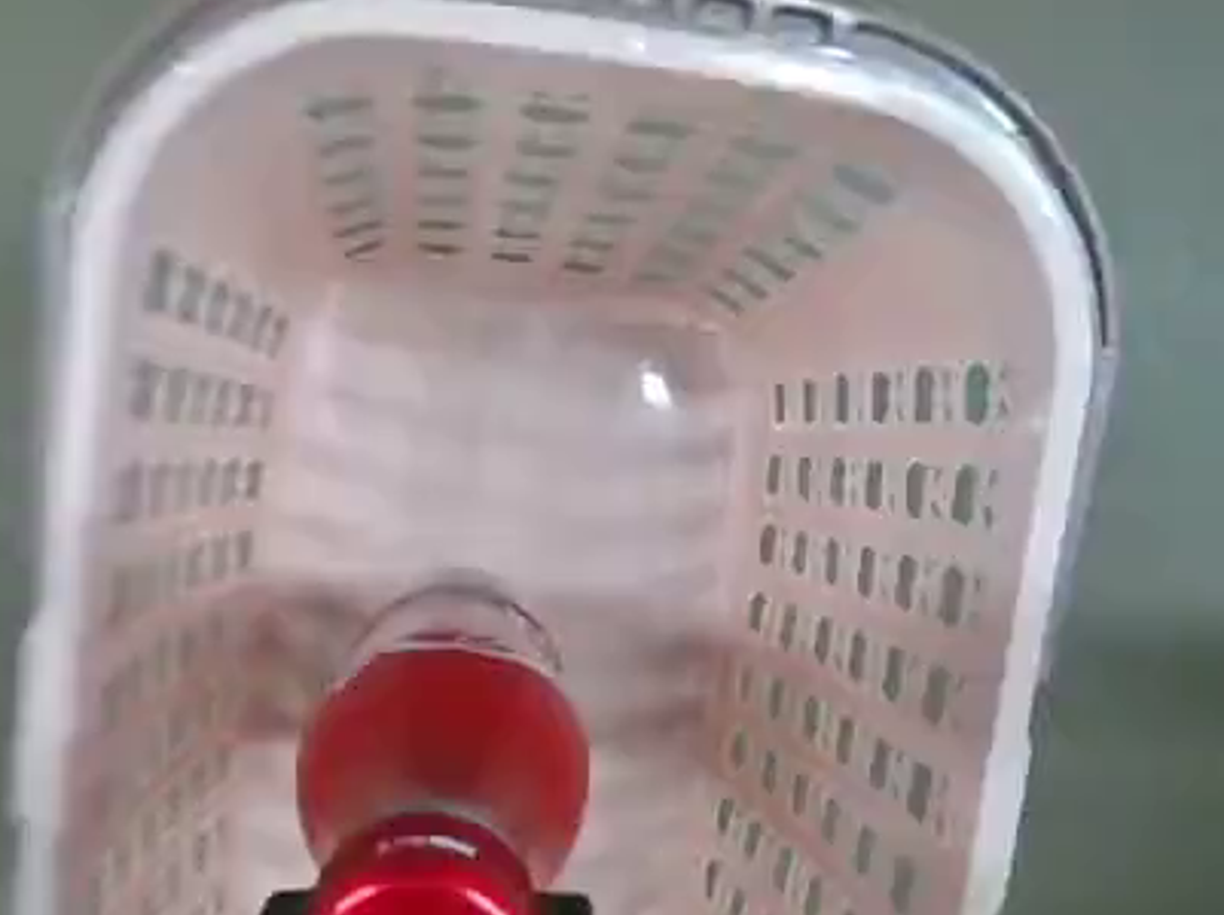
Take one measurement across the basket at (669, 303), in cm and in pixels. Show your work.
True span ≈ 19.7 cm
Edges: (40, 496), (1067, 559)
Span in pixels = √((1067 − 40)² + (559 − 496)²) = 1029 px
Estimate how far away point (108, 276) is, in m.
0.21
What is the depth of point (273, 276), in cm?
32.4
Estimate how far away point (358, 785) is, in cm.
18.7
